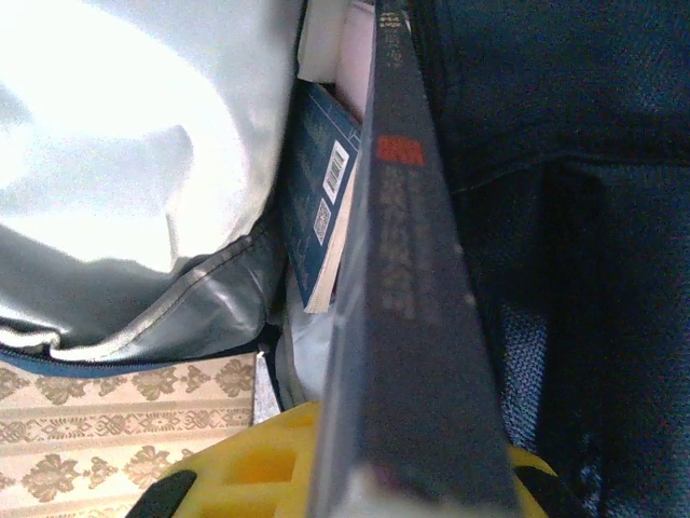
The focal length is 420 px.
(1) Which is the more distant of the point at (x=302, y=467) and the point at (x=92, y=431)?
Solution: the point at (x=92, y=431)
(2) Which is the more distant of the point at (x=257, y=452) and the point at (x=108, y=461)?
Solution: the point at (x=108, y=461)
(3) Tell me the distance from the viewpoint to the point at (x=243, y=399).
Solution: 772 millimeters
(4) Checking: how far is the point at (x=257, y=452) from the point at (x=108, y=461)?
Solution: 762 millimeters
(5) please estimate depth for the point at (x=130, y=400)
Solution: 694 millimeters
